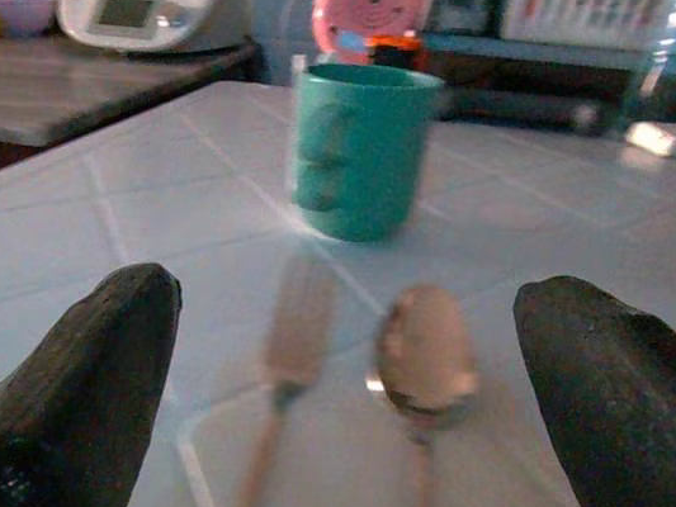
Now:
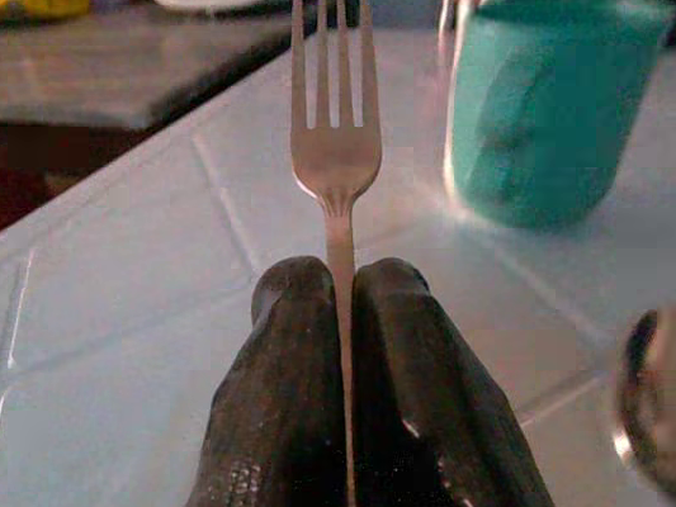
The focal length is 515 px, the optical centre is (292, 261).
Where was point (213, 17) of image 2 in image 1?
[124, 56]
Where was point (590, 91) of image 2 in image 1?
[383, 132]
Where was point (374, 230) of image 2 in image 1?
[233, 235]
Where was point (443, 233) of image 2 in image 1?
[285, 240]
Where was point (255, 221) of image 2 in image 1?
[129, 223]
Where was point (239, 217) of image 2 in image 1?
[115, 220]
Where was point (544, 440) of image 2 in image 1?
[322, 375]
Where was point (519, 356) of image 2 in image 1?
[319, 323]
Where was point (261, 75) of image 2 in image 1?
[160, 111]
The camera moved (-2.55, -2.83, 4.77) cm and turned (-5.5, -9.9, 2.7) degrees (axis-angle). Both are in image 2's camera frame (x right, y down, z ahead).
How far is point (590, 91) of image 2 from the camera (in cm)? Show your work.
In image 1: (383, 132)
Lens distortion: small
Corrected for the turn = (383, 132) rotated by (5.5, 9.9, -2.7) degrees = (475, 64)
Shift in x = 475 - 590 = -115 px
Pixels from centre = 475 - 292 = 183 px
Depth = (focal length * move right - pixels from centre * move ahead) / shift = (515 * (-2.55) - 183 * 4.77) / (-115) = (-1313.25 - 872.91) / (-115) = -2186.16 / (-115) = 19.0 cm
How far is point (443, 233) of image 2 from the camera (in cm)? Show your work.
In image 1: (285, 240)
Lens distortion: small
Corrected for the turn = (285, 240) rotated by (5.5, 9.9, -2.7) degrees = (373, 188)
Shift in x = 373 - 443 = -70 px
Pixels from centre = 373 - 292 = 81 px
Depth = (focal length * move right - pixels from centre * move ahead) / shift = (515 * (-2.55) - 81 * 4.77) / (-70) = (-1313.25 - 386.37) / (-70) = -1699.62 / (-70) = 24.3 cm
